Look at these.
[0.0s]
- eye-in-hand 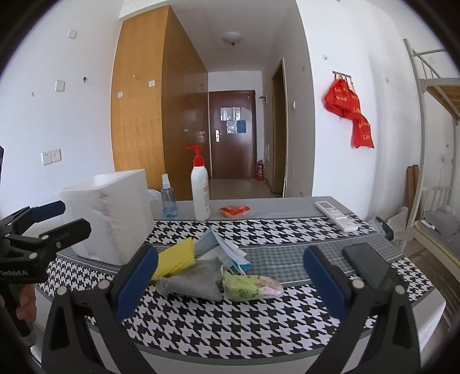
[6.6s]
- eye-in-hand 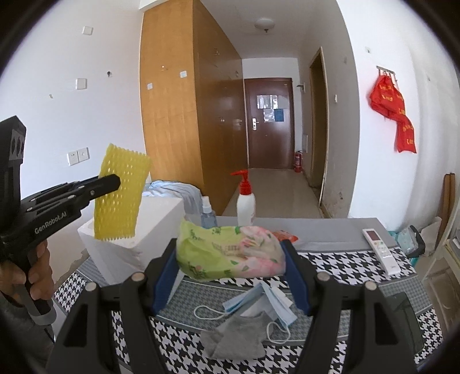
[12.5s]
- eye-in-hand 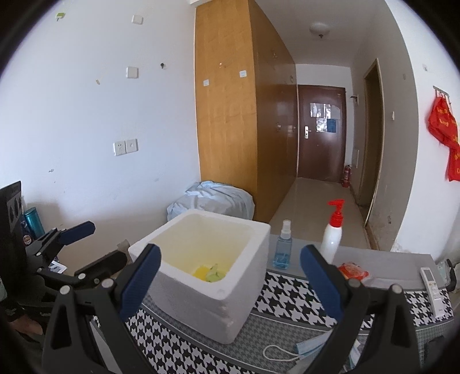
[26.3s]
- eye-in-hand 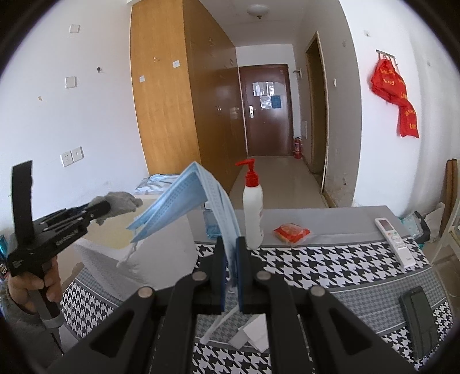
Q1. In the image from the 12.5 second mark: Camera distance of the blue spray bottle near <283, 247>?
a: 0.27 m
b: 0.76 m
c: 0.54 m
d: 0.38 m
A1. d

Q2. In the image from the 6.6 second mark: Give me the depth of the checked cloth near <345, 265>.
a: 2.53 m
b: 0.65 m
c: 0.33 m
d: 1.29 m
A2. c

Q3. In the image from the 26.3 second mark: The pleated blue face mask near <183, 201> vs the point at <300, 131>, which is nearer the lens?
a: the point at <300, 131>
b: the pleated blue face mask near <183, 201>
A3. b

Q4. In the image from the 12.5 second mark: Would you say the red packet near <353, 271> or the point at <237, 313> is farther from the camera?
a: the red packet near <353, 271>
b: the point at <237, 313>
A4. a

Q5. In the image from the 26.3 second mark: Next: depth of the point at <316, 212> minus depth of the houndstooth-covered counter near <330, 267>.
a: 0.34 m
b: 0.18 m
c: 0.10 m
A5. b

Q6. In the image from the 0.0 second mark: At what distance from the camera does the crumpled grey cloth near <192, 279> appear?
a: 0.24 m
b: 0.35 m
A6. a

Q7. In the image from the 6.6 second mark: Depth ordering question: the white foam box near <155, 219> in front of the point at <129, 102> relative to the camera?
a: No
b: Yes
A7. b

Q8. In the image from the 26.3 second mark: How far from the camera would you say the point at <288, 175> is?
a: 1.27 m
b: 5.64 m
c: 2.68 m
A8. c

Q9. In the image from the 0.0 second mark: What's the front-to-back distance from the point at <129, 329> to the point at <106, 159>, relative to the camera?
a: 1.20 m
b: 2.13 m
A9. a

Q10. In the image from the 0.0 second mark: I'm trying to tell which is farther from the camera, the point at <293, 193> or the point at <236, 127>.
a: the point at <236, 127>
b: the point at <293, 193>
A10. a

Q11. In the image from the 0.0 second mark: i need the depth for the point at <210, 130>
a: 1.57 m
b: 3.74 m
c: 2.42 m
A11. b

